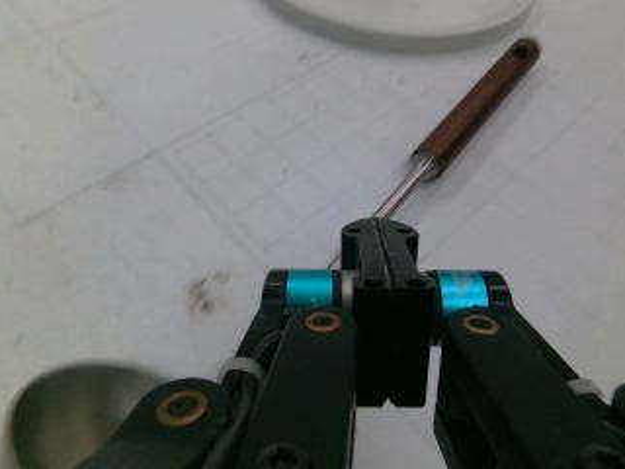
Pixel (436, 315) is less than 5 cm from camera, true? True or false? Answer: false
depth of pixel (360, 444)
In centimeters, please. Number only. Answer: 14.2
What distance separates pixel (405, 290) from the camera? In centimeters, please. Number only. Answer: 7.8
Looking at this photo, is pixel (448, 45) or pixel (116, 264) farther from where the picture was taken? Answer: pixel (448, 45)
